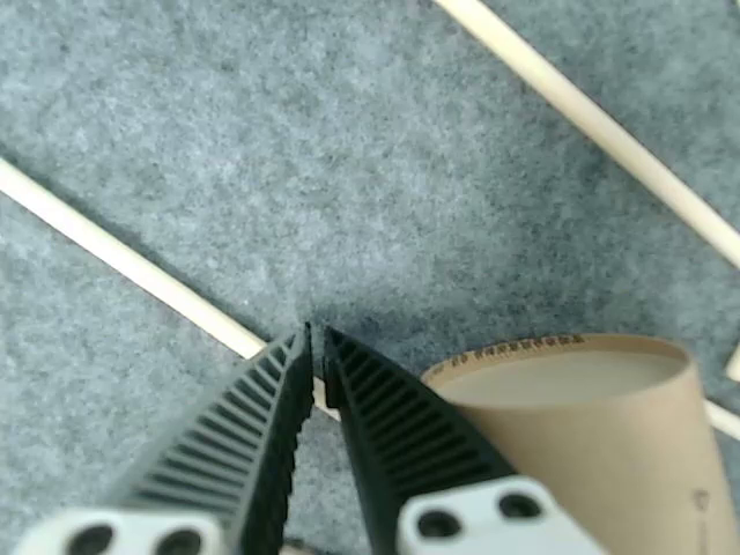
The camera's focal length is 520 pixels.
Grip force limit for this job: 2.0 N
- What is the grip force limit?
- The grip force limit is 2.0 N.
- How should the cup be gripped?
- Gently, so it isn't crushed.
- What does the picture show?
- A gripper with ribbed black fingers is over a grey felt-like surface with thin pale wooden sticks and a brown paper cup.
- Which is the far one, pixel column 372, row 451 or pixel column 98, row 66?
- Of pixel column 372, row 451 and pixel column 98, row 66, the more remote from the camera is pixel column 98, row 66.
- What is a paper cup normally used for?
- It is normally used for holding drinks.
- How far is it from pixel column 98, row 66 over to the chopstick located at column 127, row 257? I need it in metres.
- Straight-line distance, pixel column 98, row 66 to the chopstick located at column 127, row 257: 0.041m.
